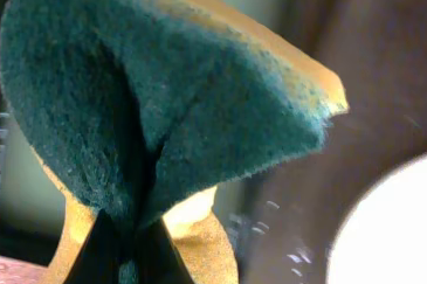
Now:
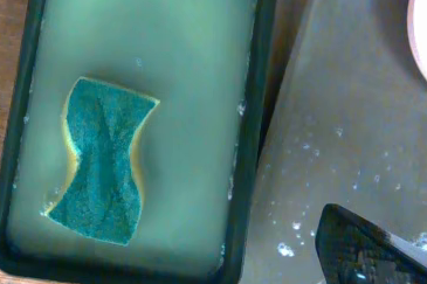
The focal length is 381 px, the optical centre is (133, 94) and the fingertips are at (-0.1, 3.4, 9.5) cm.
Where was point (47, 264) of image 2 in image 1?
[29, 239]
